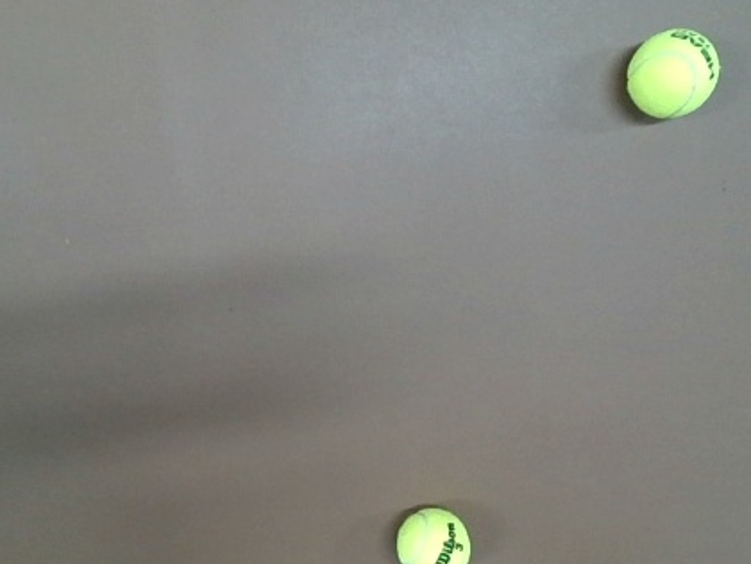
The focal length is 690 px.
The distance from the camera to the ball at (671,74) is 528 mm.
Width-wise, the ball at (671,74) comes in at 65 mm.
